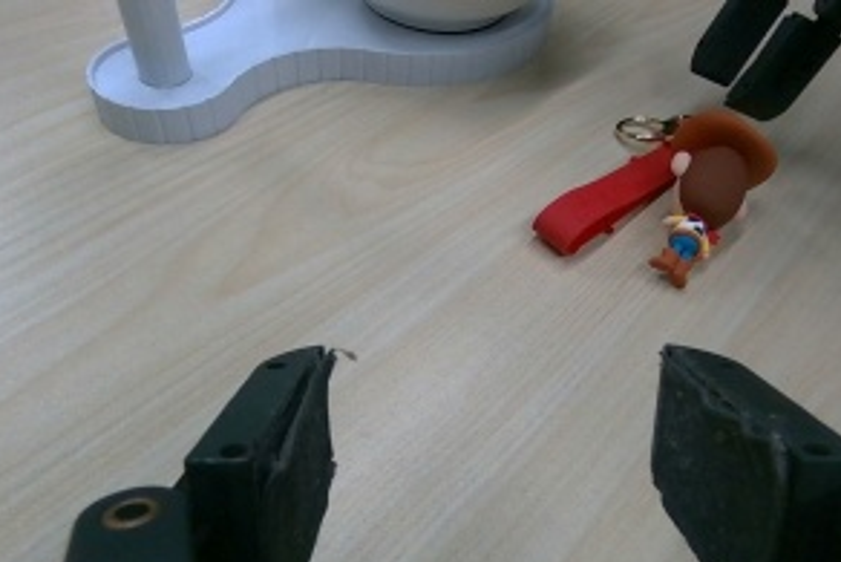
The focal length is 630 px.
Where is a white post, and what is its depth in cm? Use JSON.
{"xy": [171, 56], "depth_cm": 24.0}
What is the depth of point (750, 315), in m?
0.23
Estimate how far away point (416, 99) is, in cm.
28.3
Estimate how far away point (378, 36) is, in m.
0.28
